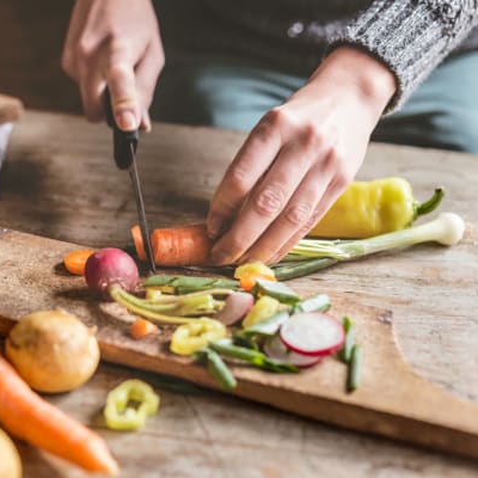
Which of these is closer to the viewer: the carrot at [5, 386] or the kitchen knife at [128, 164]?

The carrot.

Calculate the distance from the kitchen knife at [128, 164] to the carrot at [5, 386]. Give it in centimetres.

Approximately 22.1 cm.

